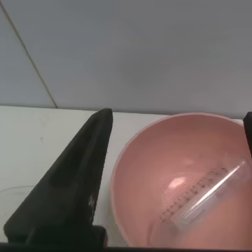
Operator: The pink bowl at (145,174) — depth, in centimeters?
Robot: ~22.8 centimetres.
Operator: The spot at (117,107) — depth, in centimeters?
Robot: ~34.2 centimetres.
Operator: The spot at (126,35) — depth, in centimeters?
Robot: ~24.9 centimetres.
